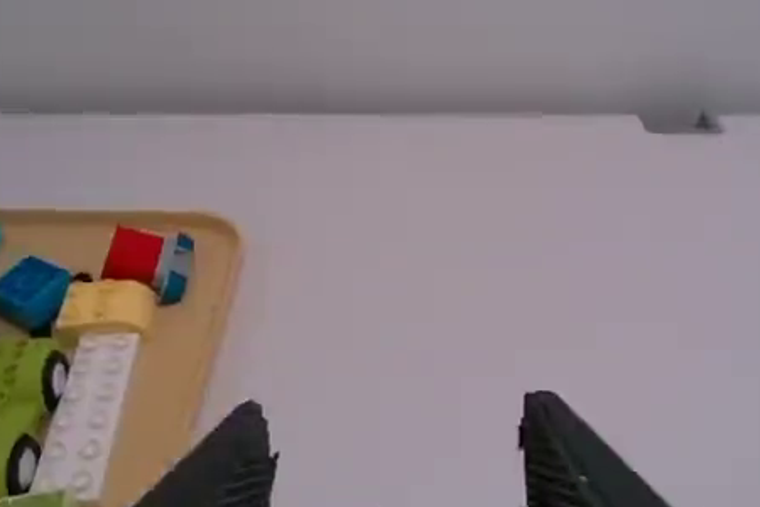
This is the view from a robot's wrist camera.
How far to go forward till I'm level with the white studded plate at (88, 416)? A rough figure will do. Don't use digits. One hundred seventy-four millimetres.
Estimate the distance from the fingertips to the light yellow brick at (105, 310). A rough figure will do. Don't use digits. Three hundred eighteen millimetres.
For the next grasp on the white studded plate at (88, 416), shift left or shift right? Left.
